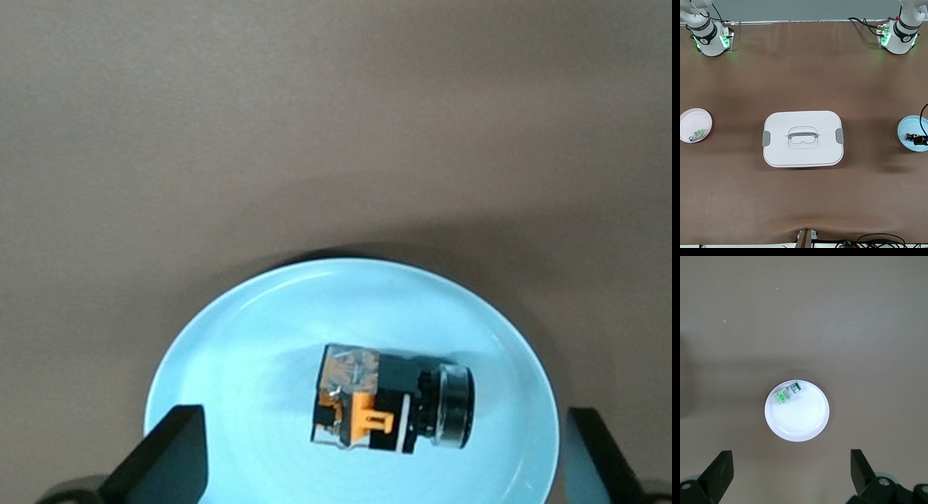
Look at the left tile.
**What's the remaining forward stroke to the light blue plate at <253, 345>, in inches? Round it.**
4

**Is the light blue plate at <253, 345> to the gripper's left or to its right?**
left

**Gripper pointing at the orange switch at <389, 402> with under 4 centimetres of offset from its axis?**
Yes

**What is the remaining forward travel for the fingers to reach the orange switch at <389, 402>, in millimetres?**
81

